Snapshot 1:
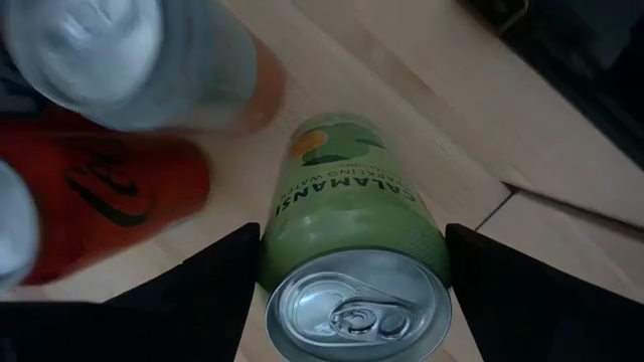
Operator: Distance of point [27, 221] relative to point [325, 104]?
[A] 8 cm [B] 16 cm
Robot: B
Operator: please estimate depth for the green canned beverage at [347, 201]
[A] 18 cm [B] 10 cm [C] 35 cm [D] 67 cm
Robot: B
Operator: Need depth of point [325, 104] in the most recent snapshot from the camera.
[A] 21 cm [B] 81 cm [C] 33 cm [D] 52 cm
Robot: A
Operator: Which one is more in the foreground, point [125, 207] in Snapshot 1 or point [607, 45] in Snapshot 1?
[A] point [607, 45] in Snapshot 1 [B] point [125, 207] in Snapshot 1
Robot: B
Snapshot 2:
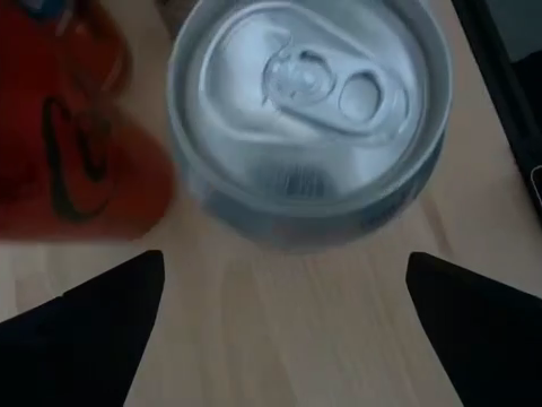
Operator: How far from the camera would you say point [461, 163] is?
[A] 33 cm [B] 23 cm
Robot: B
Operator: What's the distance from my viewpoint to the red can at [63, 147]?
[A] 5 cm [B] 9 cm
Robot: B
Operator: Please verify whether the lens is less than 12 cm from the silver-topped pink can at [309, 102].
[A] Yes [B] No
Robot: A
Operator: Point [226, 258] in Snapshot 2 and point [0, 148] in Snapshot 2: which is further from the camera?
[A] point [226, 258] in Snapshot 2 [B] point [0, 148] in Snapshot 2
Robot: A
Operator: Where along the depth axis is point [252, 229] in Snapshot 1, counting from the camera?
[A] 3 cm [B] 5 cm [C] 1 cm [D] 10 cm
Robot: D
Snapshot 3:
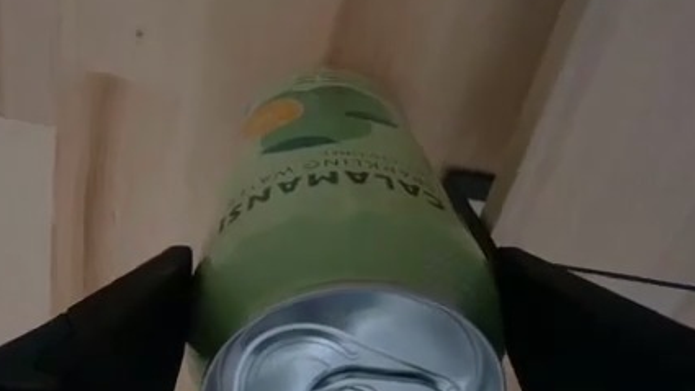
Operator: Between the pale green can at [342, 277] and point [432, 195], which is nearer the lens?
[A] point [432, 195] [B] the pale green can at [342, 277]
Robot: B
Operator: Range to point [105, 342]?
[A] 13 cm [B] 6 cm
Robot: B
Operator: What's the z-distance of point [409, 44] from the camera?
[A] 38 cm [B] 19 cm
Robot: B
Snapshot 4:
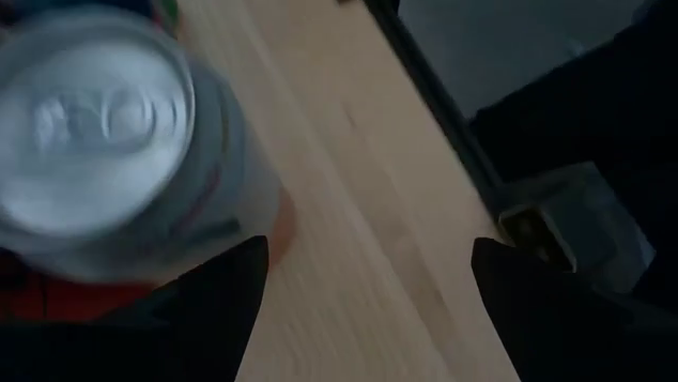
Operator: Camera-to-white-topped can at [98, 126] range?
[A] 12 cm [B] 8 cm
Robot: B
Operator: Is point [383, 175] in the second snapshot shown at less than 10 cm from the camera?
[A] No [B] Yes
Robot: B
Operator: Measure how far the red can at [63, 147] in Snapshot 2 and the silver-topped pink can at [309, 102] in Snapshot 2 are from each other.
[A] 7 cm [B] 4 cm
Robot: A
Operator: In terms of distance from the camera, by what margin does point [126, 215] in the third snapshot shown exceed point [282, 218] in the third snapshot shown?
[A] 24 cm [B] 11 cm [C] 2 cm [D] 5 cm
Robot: B
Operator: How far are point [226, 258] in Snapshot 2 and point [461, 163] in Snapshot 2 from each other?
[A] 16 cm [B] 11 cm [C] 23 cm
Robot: A
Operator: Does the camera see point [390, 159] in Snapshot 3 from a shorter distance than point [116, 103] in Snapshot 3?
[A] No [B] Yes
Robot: B
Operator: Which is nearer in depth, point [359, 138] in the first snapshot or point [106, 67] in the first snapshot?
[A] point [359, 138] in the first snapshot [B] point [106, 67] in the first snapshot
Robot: B
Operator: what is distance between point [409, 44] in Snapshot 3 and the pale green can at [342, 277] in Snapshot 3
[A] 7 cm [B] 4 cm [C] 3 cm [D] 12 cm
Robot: D
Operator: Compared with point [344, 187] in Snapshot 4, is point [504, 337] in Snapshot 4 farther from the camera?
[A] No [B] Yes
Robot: A
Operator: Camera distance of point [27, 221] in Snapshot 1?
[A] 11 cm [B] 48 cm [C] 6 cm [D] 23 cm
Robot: A
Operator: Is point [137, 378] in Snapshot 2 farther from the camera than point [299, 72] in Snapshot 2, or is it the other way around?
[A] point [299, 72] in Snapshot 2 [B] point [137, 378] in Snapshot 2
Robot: B
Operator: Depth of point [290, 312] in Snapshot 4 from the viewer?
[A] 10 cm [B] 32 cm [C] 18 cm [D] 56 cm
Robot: C
